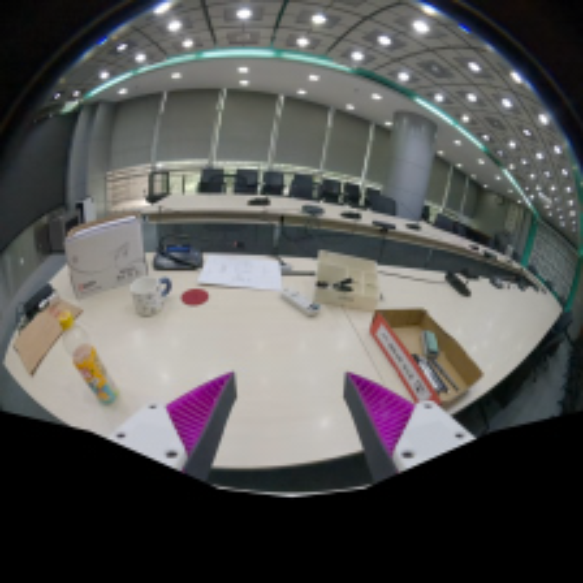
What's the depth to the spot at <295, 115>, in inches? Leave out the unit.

167.0

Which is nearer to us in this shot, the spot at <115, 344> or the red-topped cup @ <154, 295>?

spot at <115, 344>

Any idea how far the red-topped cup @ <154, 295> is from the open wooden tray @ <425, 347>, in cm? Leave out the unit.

79.3

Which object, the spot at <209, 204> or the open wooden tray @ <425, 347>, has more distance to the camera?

spot at <209, 204>

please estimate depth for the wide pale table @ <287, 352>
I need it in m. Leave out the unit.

0.538

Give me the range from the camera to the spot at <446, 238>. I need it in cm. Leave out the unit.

258.0

